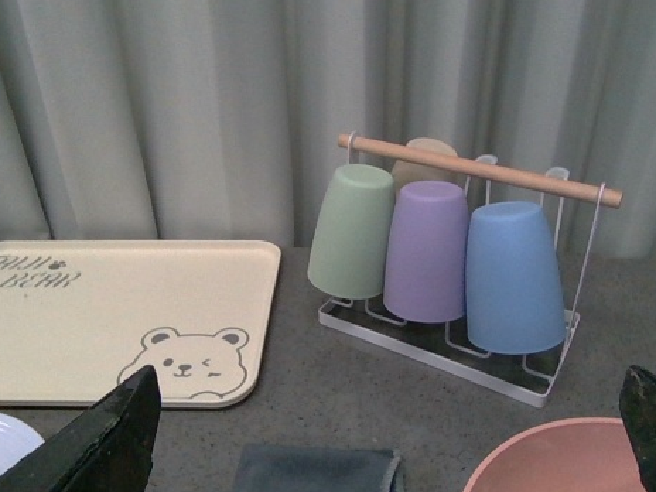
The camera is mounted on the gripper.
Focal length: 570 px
Q: Seen from the wrist camera, if the gripper carried a box over to the purple cup, which way would the gripper move, left or right?
A: Right.
Q: If the gripper was sweeping leftward in the camera view to line up with the purple cup and stopped now, which describes its error, overshot or stopped short?
A: Overshot.
